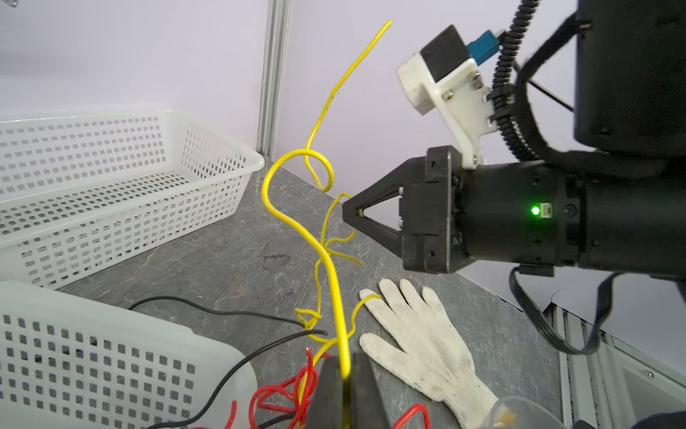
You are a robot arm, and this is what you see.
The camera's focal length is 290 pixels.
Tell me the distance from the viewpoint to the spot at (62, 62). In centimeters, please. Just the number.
40.1
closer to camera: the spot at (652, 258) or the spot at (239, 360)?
spot at (652, 258)
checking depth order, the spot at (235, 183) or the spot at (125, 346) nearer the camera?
spot at (125, 346)
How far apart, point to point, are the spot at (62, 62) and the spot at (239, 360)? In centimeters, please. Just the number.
48.5
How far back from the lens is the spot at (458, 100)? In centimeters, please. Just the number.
19.1
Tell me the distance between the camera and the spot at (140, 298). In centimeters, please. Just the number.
34.0
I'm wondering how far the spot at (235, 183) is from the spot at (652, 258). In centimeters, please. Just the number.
43.8
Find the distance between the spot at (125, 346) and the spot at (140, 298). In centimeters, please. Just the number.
15.8
